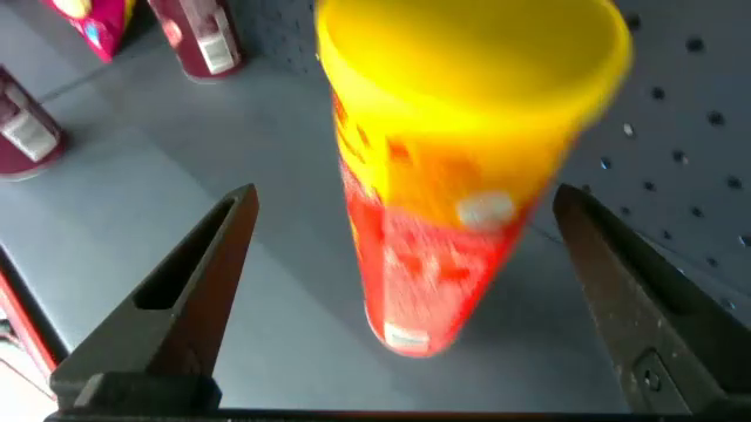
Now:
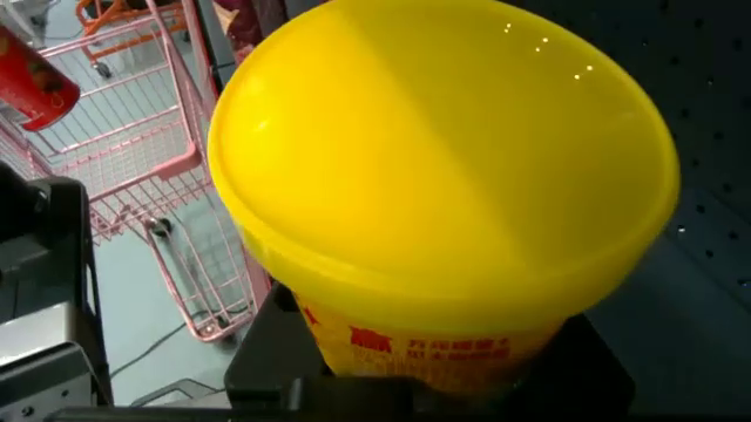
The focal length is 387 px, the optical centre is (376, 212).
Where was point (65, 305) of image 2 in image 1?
out of view
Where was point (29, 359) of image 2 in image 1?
out of view
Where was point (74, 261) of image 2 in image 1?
out of view
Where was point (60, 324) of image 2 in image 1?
out of view
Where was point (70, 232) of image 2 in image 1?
out of view
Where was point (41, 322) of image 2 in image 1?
out of view
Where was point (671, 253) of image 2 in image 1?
hidden
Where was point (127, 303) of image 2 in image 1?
out of view
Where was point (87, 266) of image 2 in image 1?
out of view
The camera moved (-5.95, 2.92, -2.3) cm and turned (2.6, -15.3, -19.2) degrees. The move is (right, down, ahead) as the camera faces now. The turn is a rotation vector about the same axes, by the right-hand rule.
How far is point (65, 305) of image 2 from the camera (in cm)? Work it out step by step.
In image 1: out of view, so can't triangulate
Depth ≈ 42.9 cm
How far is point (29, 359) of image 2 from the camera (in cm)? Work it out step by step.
In image 1: out of view, so can't triangulate
Depth ≈ 39.8 cm
